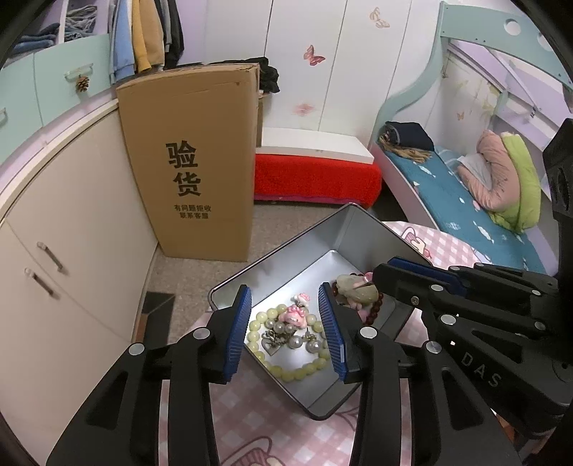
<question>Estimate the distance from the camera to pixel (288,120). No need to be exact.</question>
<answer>125 cm.</answer>
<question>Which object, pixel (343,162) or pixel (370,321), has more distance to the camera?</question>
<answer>Pixel (343,162).</answer>
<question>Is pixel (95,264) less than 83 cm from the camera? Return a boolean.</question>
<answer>True</answer>
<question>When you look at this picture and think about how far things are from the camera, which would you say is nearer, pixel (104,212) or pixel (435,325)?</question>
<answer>Pixel (435,325).</answer>
